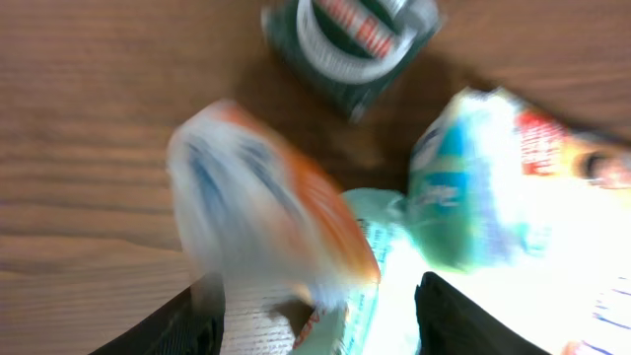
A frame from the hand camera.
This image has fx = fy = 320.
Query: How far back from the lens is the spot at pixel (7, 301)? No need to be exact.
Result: 17 centimetres
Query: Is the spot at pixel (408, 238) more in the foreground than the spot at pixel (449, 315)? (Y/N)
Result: N
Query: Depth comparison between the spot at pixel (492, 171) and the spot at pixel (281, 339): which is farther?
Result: the spot at pixel (281, 339)
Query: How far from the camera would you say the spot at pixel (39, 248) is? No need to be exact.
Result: 17 centimetres
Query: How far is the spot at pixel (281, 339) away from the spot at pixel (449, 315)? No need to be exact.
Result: 13 centimetres
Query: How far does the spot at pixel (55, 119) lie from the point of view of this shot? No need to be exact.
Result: 16 centimetres
